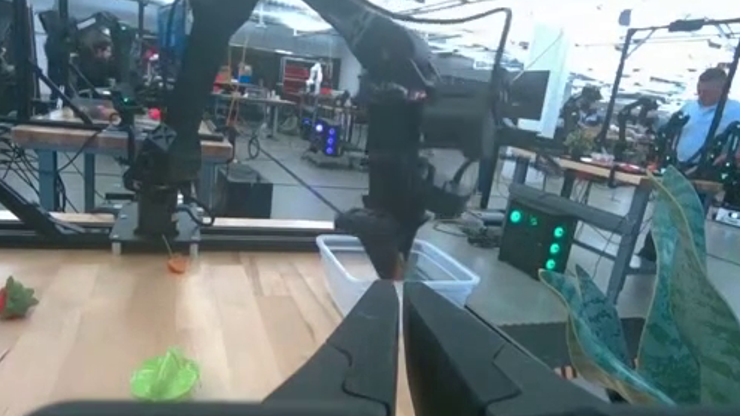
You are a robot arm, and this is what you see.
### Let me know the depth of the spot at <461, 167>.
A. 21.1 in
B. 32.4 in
A

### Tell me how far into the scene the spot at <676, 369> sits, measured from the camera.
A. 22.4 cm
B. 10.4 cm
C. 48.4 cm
A

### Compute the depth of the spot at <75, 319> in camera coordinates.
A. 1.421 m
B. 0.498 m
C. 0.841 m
B

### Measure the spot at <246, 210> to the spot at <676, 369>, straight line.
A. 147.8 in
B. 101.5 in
B

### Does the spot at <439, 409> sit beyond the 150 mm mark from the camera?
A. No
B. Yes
A

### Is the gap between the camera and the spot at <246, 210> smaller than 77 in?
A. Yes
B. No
B

